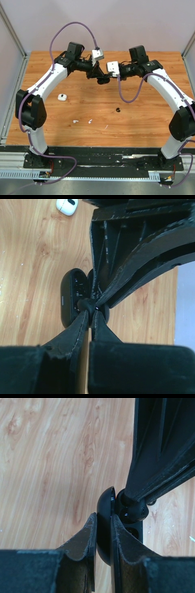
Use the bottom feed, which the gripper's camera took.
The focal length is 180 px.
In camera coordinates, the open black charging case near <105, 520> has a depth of 13.8 cm.
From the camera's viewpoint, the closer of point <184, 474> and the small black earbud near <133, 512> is point <184, 474>.
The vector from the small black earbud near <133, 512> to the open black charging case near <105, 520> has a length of 2.6 cm.
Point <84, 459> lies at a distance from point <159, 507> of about 19.4 cm.
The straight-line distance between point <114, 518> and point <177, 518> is 28.4 cm.
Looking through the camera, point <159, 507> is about 36.8 cm away.
